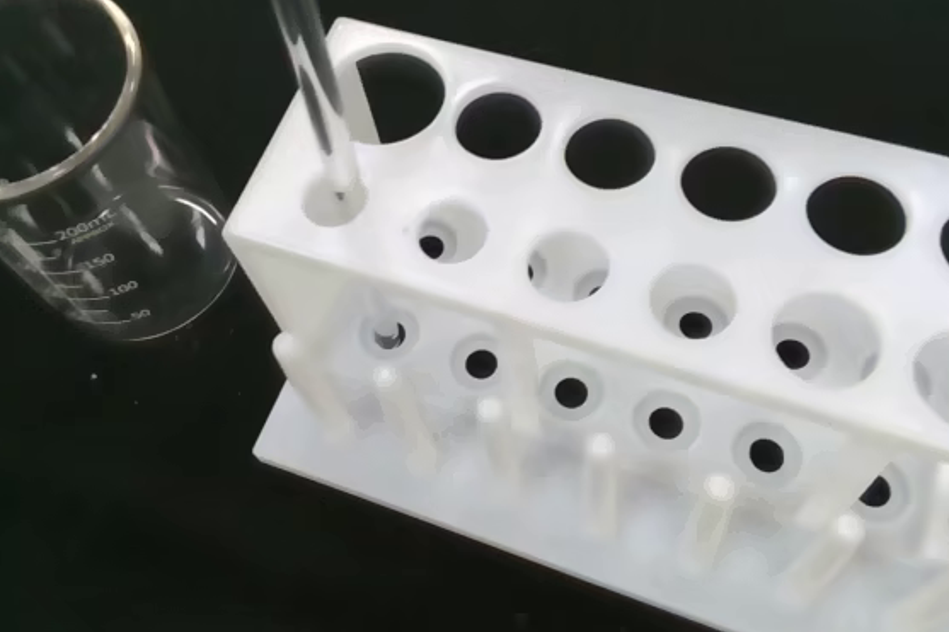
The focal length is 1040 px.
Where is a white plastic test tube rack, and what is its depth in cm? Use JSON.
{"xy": [689, 375], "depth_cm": 22.1}
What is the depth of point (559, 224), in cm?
23.9
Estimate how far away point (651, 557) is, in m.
0.281
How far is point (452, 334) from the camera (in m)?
0.319
